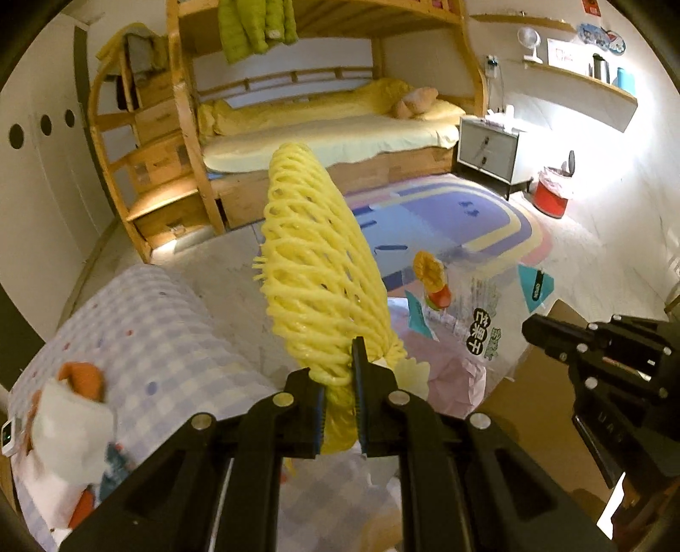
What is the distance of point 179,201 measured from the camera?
1.101 meters

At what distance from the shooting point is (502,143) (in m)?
1.112

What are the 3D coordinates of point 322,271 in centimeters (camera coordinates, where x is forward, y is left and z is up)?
(9.7, 0.6, 0.6)

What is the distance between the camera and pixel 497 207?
1.207 metres

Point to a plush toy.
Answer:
[72, 408]

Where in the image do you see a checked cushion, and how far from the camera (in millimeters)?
(149, 340), 217 millimeters

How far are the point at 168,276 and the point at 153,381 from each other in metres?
0.228

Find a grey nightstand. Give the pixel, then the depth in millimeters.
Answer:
(489, 153), 1229 millimeters

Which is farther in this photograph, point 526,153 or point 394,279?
point 526,153

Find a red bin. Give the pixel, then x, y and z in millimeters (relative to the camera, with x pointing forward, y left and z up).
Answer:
(551, 195), at (1086, -1237, 535)

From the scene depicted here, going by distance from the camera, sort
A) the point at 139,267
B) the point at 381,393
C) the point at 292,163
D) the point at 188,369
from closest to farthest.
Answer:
the point at 381,393, the point at 292,163, the point at 188,369, the point at 139,267

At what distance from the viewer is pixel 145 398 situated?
0.549 feet

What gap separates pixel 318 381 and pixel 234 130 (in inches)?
80.25

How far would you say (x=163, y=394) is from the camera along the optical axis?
0.173m

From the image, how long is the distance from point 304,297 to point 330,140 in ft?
4.166

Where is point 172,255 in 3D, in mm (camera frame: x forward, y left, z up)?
(1123, 841, 162)

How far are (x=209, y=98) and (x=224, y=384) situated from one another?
2.544 metres

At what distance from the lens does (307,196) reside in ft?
0.353

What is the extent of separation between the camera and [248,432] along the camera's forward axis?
61 mm

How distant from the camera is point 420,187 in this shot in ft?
4.587

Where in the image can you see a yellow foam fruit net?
(315, 272)

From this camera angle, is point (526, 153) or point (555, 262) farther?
point (526, 153)
